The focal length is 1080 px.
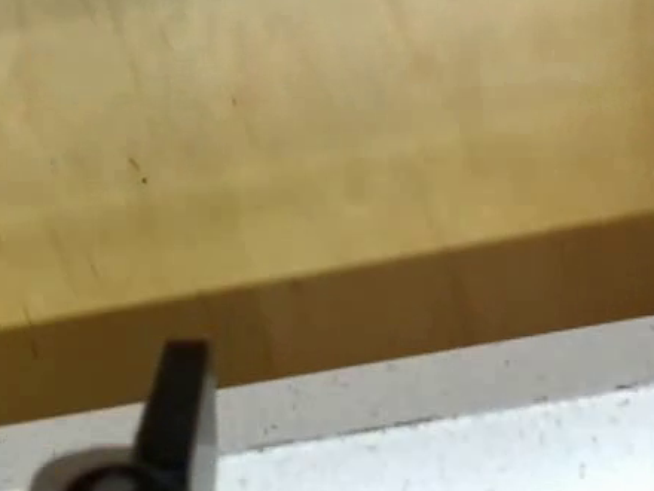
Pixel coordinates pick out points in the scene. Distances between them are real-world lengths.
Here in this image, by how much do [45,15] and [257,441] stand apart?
7.52 inches

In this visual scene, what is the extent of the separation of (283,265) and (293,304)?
0.02 meters

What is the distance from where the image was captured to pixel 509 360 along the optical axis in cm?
32.4

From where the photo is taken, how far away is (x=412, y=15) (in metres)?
0.41

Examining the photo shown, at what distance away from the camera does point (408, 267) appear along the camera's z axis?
0.45 meters

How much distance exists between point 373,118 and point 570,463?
0.17m

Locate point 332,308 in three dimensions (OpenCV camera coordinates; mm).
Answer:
(2, 27, 459)

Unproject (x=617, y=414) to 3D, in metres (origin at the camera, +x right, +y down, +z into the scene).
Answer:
(0.080, 0.047, 0.302)

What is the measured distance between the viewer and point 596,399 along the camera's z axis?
0.30 m

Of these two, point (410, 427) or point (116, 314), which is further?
point (116, 314)

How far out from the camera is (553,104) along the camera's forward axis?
0.42 meters

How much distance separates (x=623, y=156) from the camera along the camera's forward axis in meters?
0.43

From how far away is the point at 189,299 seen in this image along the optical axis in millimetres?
457

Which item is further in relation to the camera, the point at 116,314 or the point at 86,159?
the point at 116,314

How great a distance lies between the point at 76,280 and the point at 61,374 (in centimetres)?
4.7

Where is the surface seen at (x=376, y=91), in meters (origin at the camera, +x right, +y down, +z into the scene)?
(0.019, -0.059, 0.419)

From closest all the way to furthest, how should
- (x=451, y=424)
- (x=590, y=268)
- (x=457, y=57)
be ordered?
(x=451, y=424) → (x=457, y=57) → (x=590, y=268)

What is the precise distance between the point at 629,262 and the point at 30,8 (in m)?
0.26

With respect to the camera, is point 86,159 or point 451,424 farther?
point 86,159

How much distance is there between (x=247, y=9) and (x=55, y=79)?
0.259 ft

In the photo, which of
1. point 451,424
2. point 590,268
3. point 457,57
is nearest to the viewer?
point 451,424

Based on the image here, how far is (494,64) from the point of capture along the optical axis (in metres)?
0.42

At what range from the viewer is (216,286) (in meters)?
0.45
